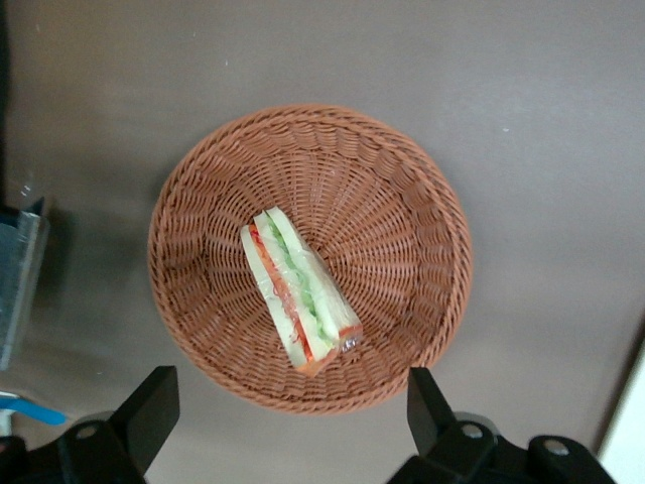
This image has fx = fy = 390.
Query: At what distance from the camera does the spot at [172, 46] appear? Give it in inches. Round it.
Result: 14 in.
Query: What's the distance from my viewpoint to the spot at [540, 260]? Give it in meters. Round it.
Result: 0.39 m.
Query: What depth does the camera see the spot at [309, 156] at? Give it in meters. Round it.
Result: 0.37 m.
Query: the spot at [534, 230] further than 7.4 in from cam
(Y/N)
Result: Y.
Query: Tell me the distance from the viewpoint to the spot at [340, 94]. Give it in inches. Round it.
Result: 14 in.
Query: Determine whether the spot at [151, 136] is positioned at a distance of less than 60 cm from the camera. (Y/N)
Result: Y.
